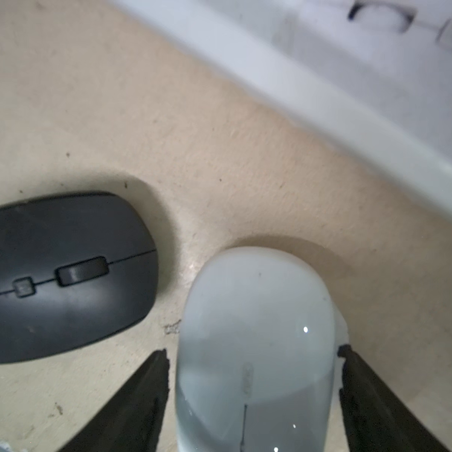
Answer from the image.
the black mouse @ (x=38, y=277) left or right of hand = Left.
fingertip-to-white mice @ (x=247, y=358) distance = 18 millimeters.
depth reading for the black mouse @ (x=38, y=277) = 96 millimeters.
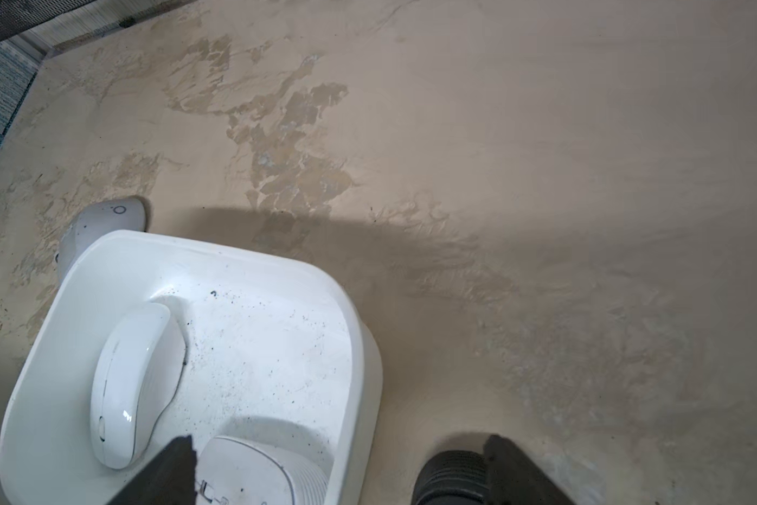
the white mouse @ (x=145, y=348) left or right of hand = Left.
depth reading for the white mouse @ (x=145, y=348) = 265 millimeters.
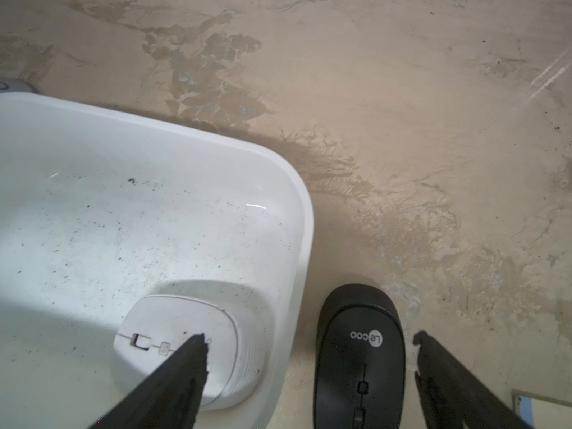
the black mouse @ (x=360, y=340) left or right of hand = Right.
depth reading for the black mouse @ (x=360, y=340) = 155 millimeters.
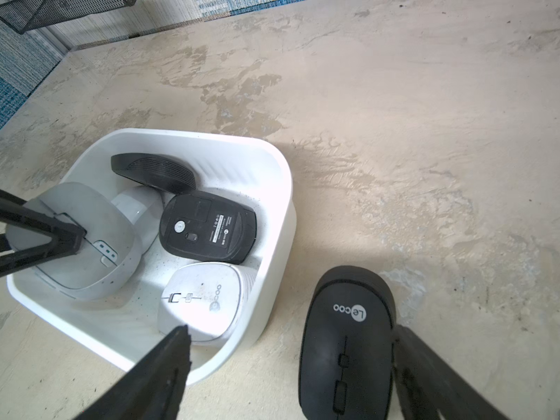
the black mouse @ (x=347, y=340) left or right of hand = Right.
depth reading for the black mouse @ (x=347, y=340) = 147 millimeters.
